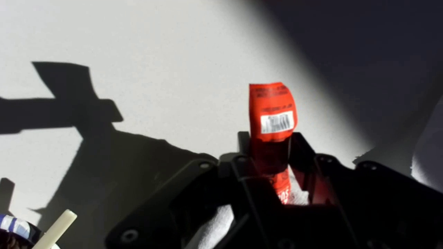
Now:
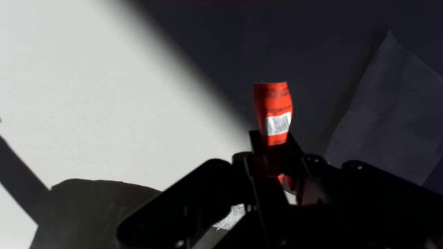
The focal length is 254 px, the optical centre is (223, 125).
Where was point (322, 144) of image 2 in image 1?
[420, 117]
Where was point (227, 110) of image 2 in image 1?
[300, 64]
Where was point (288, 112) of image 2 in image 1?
moved
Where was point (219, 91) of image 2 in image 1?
[292, 39]
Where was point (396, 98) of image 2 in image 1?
out of view
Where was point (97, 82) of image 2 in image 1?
[145, 18]
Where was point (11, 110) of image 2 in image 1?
[48, 46]
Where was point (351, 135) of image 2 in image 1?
out of view
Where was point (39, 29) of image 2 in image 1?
out of view
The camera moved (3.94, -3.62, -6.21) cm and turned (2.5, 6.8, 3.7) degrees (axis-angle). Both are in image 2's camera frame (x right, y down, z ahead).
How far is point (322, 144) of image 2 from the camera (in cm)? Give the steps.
In image 1: (420, 117)
Lens distortion: small
Without the rotation = (420, 117) rotated by (-2.5, -6.8, -3.7) degrees = (375, 118)
Disparity in x = 375 - 322 = 53 px
Pixels from centre = 375 - 223 = 152 px
Depth = (focal length · move right - pixels from centre · move ahead) / disparity = (254 · 3.94 - 152 · (-6.21)) / 53 = (1000.76 - (-943.92)) / 53 = 1944.68 / 53 = 36.7 cm
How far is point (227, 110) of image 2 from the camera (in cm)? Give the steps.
In image 1: (300, 64)
Lens distortion: small
Without the rotation = (300, 64) rotated by (-2.5, -6.8, -3.7) degrees = (264, 73)
Disparity in x = 264 - 227 = 37 px
Pixels from centre = 264 - 223 = 41 px
Depth = (focal length · move right - pixels from centre · move ahead) / disparity = (254 · 3.94 - 41 · (-6.21)) / 37 = (1000.76 - (-254.61)) / 37 = 1255.37 / 37 = 33.9 cm
